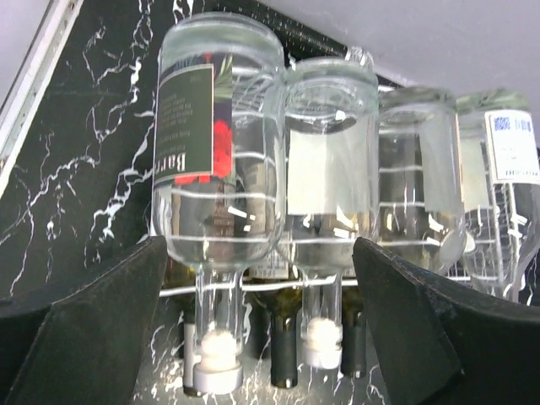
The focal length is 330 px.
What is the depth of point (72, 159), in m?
0.364
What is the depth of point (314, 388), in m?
0.408
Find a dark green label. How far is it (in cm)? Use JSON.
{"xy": [194, 131], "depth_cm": 19.6}
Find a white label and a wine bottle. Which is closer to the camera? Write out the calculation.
White label: at (509, 126), depth ~ 29.8 cm
Wine bottle: at (353, 318), depth ~ 38.0 cm
Compare the depths: 29.8 < 38.0
Answer: white label
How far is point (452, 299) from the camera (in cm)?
7.9
